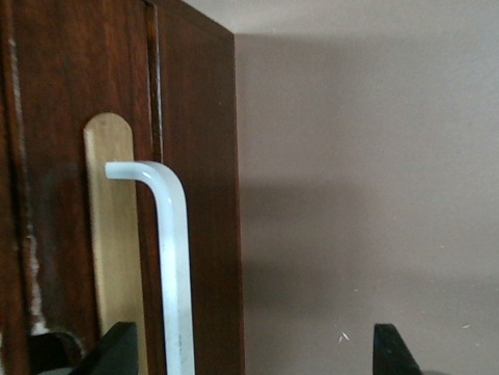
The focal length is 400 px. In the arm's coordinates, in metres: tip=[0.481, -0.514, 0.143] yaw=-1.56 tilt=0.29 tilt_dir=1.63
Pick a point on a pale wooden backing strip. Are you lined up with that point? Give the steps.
Pale wooden backing strip: at (112, 240)
Where the gripper would land: (323, 254)
Offset right in the image ≈ -0.055 m
Offset up in the image ≈ 0.045 m
Image right, in the arm's axes = (cos(yaw), sin(yaw)) = (cos(-1.56), sin(-1.56)) = (0.011, -1.000)
Image up, in the arm's axes = (-sin(yaw), cos(yaw)) = (1.000, 0.011)
Move = offset right × image right + offset up × image up = -0.055 × (0.011, -1.000) + 0.045 × (1.000, 0.011) = (0.044, 0.055) m
Target = tip + move = (0.481, -0.514) + (0.044, 0.055) = (0.525, -0.459) m
Length of the move = √(0.044² + 0.055²) = 0.070 m
Lined up (within 0.02 m)? 0.070 ≥ 0.02, so no
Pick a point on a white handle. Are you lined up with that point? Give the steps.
White handle: at (175, 283)
Where the gripper would land: (323, 254)
Offset right in the image ≈ -0.029 m
Offset up in the image ≈ 0.027 m, ignoring height (the point only appears below the landing spot because of the viewpoint)
Image right, in the arm's axes = (cos(yaw), sin(yaw)) = (cos(-1.56), sin(-1.56)) = (0.011, -1.000)
Image up, in the arm's axes = (-sin(yaw), cos(yaw)) = (1.000, 0.011)
Move = offset right × image right + offset up × image up = -0.029 × (0.011, -1.000) + 0.027 × (1.000, 0.011) = (0.027, 0.029) m
Target = tip + move = (0.481, -0.514) + (0.027, 0.029) = (0.508, -0.485) m
Length of the move = √(0.027² + 0.029²) = 0.040 m
Lined up (within 0.02 m)? 0.040 ≥ 0.02, so no
